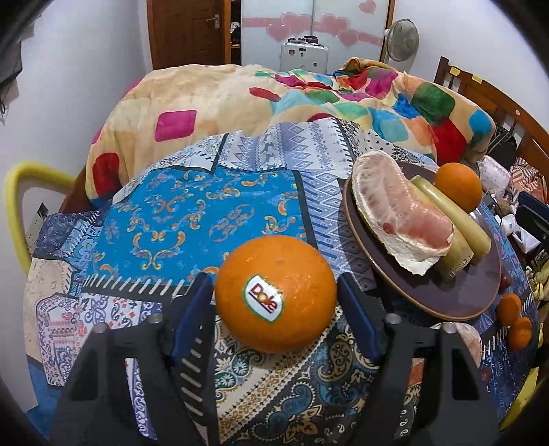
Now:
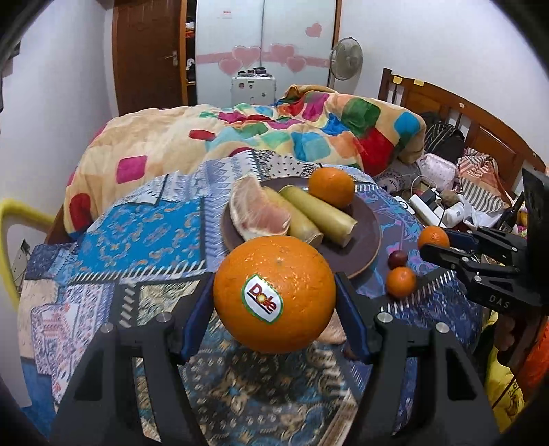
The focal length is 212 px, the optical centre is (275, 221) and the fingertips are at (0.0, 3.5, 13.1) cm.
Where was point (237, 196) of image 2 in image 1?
[366, 180]
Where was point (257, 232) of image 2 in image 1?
[409, 242]
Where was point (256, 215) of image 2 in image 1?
[407, 217]
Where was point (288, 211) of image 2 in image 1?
[444, 217]
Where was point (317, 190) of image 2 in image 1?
[448, 190]
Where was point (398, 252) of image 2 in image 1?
[505, 274]
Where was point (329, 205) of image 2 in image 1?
[465, 213]
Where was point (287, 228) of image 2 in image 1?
[451, 243]
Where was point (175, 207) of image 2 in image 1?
[251, 179]
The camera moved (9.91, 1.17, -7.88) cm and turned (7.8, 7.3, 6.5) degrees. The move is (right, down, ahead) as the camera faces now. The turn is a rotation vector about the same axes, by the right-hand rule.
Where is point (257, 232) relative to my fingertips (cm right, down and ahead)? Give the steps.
Match in image 1: (409, 242)
Lens distortion: too large to triangulate
Depth by eye: about 21.5 cm
Right of the camera = (x - centre x) * depth / focal length = (257 - 275) * 21.5 / 212 = -1.8 cm
Down from the camera = (y - centre y) * depth / focal length = (232 - 221) * 21.5 / 212 = 1.1 cm
From the fingertips = (right, down, depth) - fingertips = (-1.8, 1.1, 21.5) - (0.0, 3.5, 13.1) = (-1.8, -2.4, 8.4) cm
Is that point where the fingertips would close? no
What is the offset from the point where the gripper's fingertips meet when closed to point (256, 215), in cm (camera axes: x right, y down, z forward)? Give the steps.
Match in image 1: (407, 217)
Lens distortion: too large to triangulate
Depth by eye: about 22.4 cm
Right of the camera = (x - centre x) * depth / focal length = (256 - 275) * 22.4 / 212 = -2.0 cm
Down from the camera = (y - centre y) * depth / focal length = (215 - 221) * 22.4 / 212 = -0.6 cm
From the fingertips = (right, down, depth) - fingertips = (-2.0, -0.6, 22.4) - (0.0, 3.5, 13.1) = (-2.0, -4.1, 9.3) cm
Is that point where the fingertips would close? no
